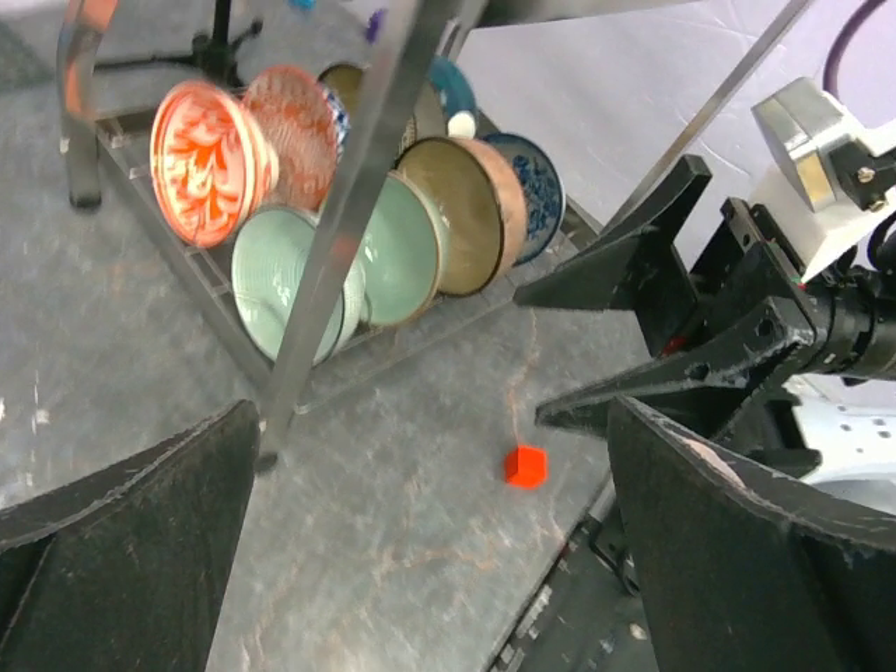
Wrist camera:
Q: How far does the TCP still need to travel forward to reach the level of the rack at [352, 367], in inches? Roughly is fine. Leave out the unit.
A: 9
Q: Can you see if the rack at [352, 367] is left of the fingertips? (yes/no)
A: yes
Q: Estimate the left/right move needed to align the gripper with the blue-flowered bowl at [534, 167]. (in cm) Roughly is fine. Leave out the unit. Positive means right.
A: 9
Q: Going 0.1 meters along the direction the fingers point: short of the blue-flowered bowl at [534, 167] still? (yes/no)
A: yes
